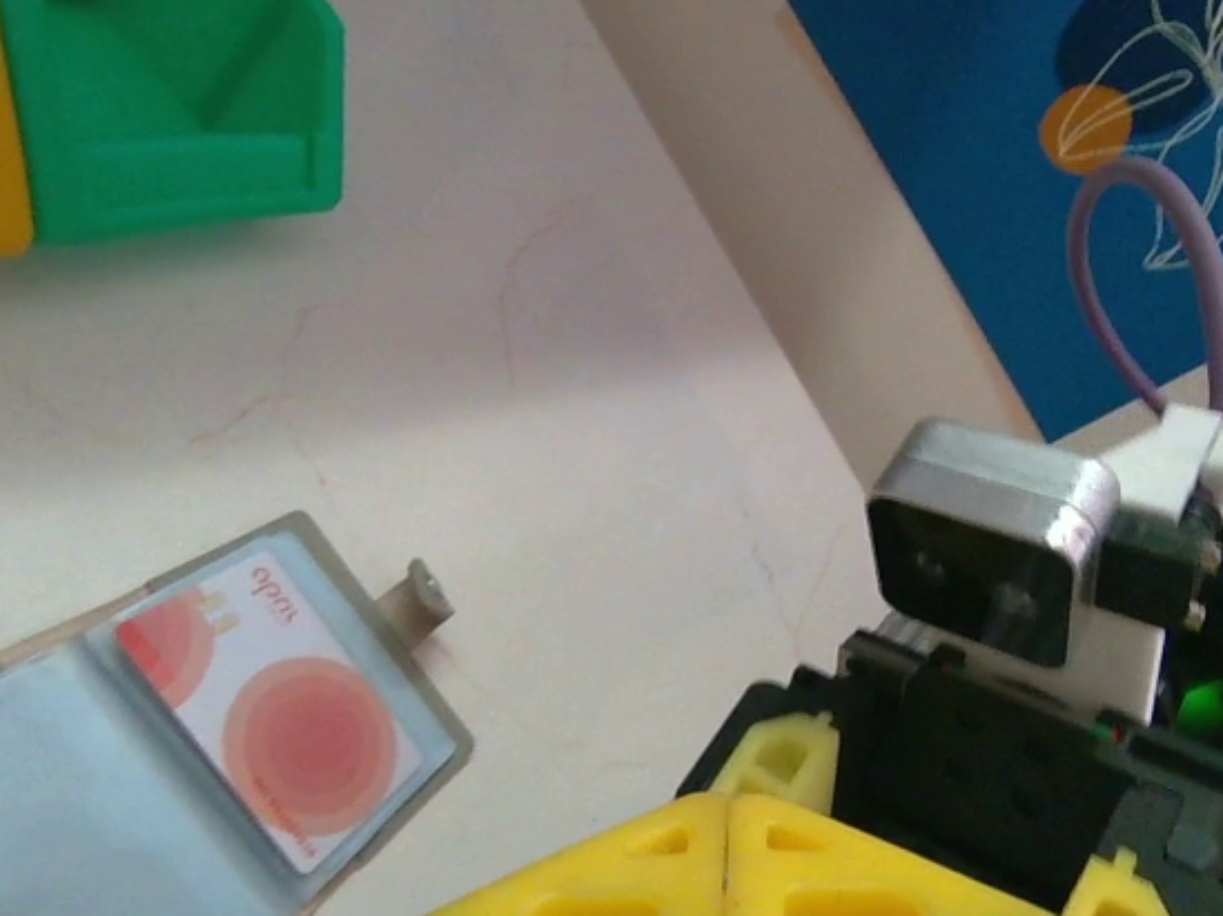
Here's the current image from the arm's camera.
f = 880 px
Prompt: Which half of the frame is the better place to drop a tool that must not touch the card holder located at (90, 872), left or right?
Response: Right

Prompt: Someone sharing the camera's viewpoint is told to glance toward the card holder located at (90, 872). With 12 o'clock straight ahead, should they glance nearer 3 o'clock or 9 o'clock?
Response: 9 o'clock

